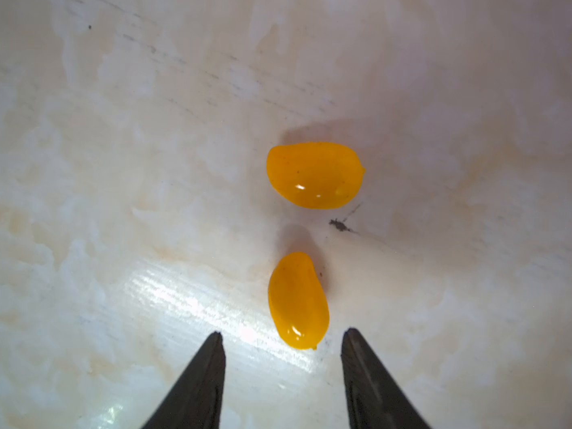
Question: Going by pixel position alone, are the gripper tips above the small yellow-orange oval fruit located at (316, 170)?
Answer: no

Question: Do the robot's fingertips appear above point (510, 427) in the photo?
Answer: yes

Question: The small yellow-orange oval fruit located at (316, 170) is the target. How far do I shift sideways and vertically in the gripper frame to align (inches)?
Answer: right 0.4 inches, then up 1.9 inches

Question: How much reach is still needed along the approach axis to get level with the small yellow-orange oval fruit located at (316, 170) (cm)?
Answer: 3.5 centimetres

